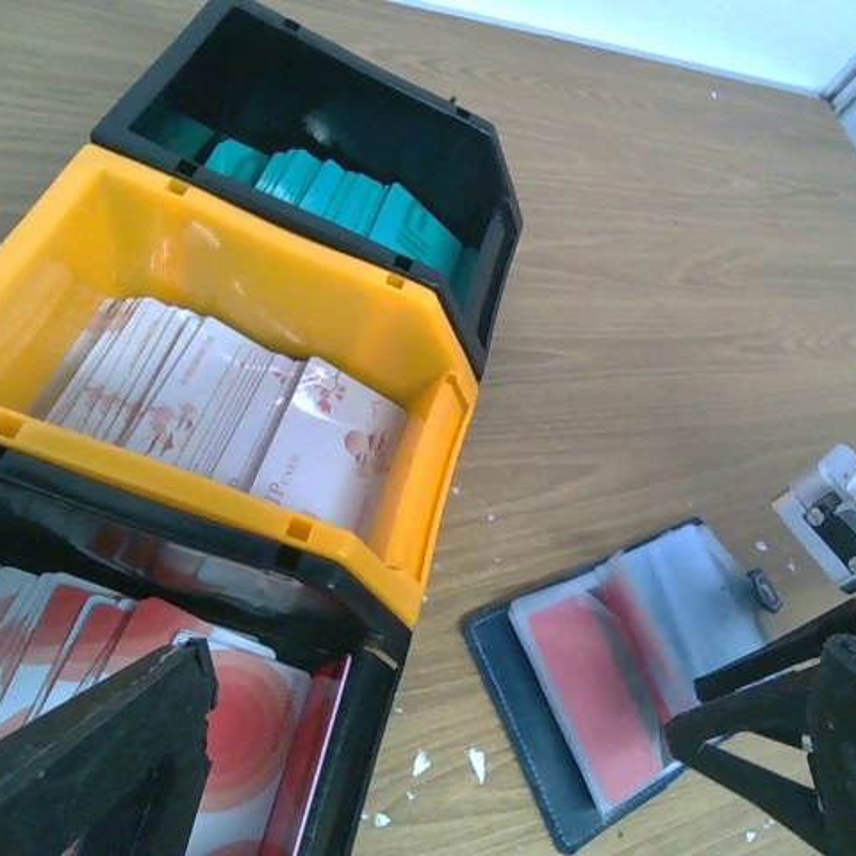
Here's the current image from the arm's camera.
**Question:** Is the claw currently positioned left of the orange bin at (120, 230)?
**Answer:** no

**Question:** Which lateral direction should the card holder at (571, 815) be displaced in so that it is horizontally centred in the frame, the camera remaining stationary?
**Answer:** left

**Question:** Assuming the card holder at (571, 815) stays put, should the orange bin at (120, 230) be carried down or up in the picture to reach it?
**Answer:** down

